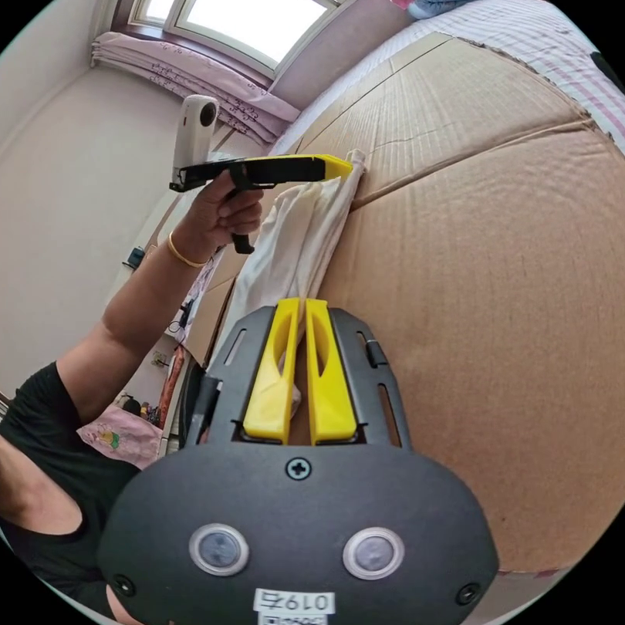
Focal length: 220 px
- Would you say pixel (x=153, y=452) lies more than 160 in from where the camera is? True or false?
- False.
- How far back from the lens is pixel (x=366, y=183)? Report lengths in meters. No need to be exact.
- 0.42 m.
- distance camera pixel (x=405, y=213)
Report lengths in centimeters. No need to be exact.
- Depth: 31 cm.
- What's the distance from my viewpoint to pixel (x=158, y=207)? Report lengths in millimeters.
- Close to 2515 mm.
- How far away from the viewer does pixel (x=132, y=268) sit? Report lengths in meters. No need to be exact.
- Depth: 2.26 m.
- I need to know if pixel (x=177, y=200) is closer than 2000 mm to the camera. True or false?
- False.
